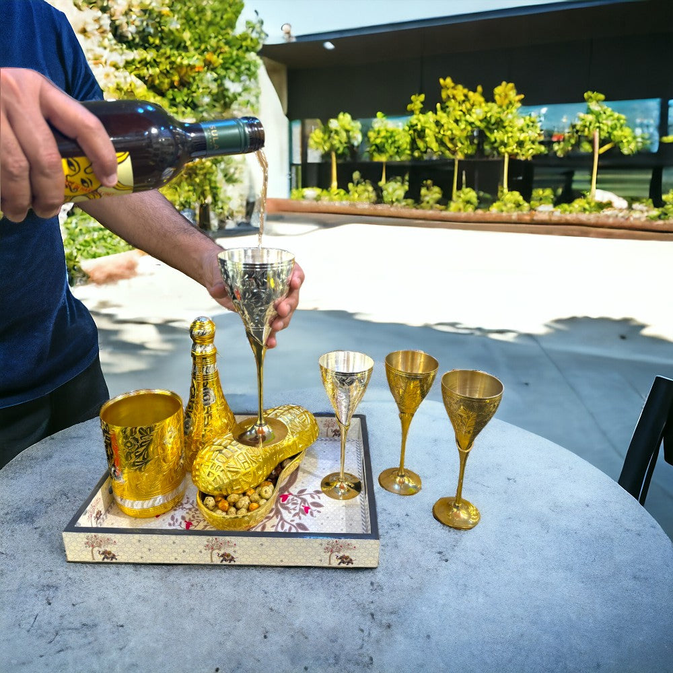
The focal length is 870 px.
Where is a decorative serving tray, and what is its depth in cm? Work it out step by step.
Location: (268, 540)
Endpoints: (66, 546), (373, 500)
Apparent size = √((373 − 66)² + (546 − 500)²) = 310 px
Physical size ≈ 28.6 cm
Distance = focal length × physical size / apparent size = 870 × 28.6 / 310 = 80.3 cm
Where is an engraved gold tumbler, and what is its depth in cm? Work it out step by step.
Location: (145, 450)
Endpoints: (140, 391), (149, 516)
Apparent size = √((149 − 140)² + (516 − 391)²) = 125 px
Physical size ≈ 12.0 cm
Distance = focal length × physical size / apparent size = 870 × 12.0 / 125 = 83.5 cm
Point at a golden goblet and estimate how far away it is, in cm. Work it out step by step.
Location: (258, 315)
Endpoints: (255, 248), (260, 444)
Apparent size = √((260 − 255)² + (444 − 248)²) = 196 px
Physical size ≈ 19.1 cm
Distance = focal length × physical size / apparent size = 870 × 19.1 / 196 = 84.8 cm
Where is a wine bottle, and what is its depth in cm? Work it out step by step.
Location: (151, 147)
Endpoints: (64, 161), (262, 126)
Apparent size = √((262 − 64)² + (161 − 126)²) = 201 px
Physical size ≈ 18.7 cm
Distance = focal length × physical size / apparent size = 870 × 18.7 / 201 = 80.9 cm
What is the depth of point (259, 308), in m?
0.840
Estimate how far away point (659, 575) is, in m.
0.800
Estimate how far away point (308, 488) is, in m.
0.901
